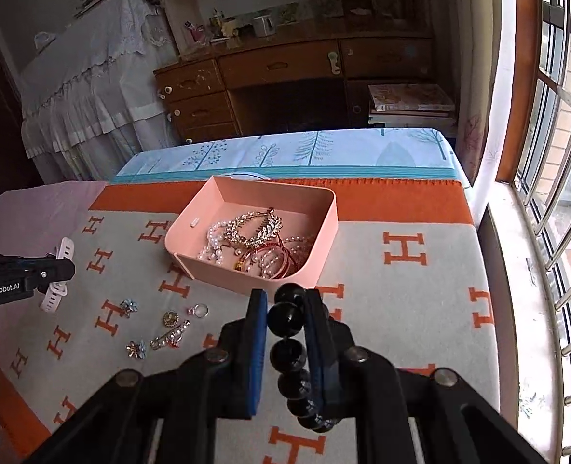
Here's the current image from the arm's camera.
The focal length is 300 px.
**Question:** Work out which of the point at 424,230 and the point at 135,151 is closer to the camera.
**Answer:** The point at 424,230 is closer to the camera.

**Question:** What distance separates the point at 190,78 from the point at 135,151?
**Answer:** Around 52.5 cm, point to point.

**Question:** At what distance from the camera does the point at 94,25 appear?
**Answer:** I'd say 103.7 cm.

